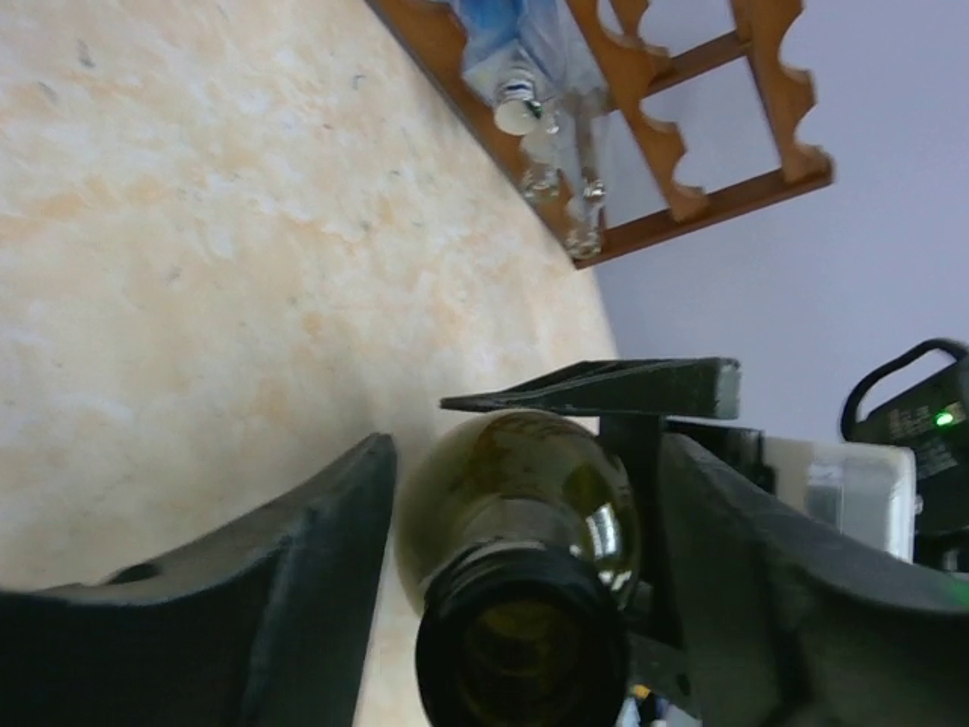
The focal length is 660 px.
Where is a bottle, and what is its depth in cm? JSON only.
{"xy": [517, 576], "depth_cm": 8.4}
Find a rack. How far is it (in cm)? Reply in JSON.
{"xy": [641, 68], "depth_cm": 49.4}
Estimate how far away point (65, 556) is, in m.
0.183
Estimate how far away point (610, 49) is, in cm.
47.2
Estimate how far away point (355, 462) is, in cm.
12.2
